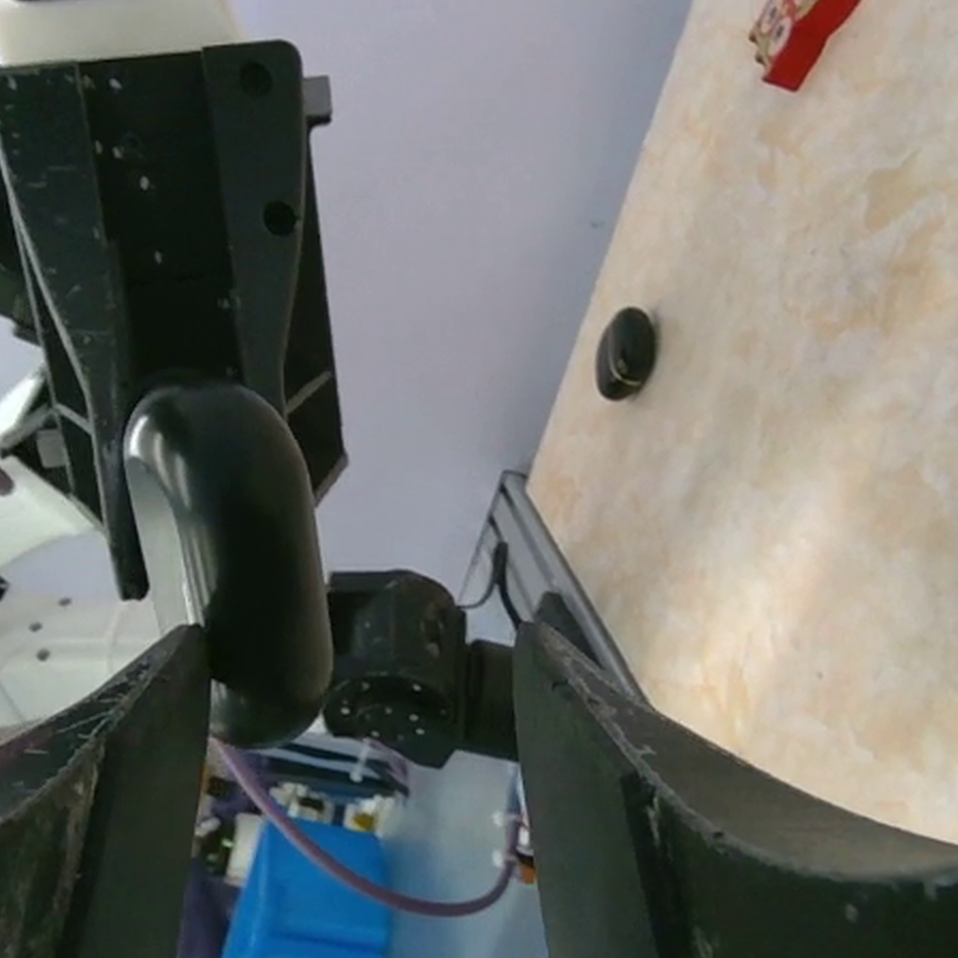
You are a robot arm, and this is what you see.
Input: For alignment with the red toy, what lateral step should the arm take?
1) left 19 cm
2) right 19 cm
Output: 2)
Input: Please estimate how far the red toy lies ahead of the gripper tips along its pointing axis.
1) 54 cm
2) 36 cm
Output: 2)
